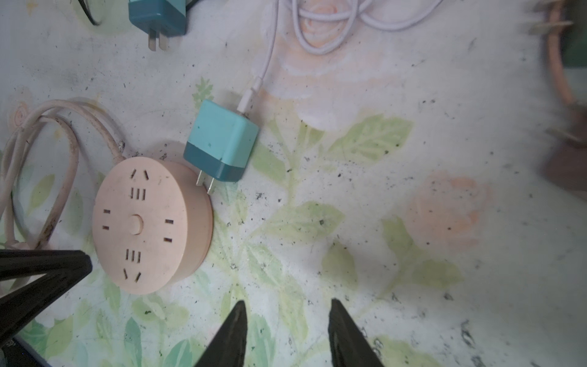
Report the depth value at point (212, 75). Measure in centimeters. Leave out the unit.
18
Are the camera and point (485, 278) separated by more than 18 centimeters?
no
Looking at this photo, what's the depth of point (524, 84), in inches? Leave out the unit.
5
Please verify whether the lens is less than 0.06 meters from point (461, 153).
no
